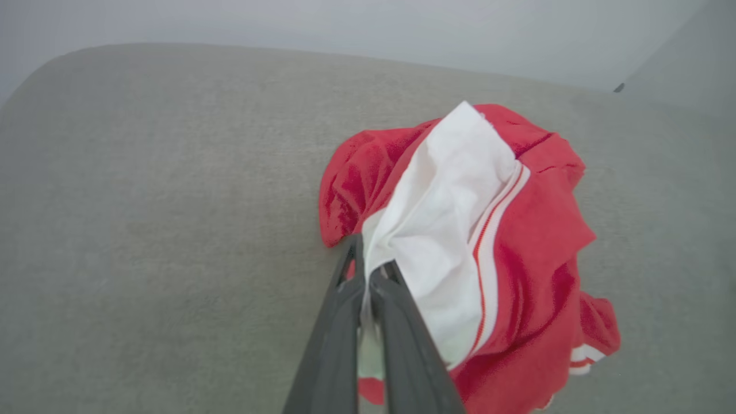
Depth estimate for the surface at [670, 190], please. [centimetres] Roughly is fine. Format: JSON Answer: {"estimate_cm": 33}
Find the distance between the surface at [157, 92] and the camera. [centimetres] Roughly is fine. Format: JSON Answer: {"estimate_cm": 30}
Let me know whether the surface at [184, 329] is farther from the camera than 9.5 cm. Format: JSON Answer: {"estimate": true}
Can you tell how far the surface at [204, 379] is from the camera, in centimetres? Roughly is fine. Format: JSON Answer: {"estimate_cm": 18}
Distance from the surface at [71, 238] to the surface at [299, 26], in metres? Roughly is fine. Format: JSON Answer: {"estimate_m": 0.38}
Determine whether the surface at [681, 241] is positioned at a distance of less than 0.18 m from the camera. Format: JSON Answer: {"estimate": false}
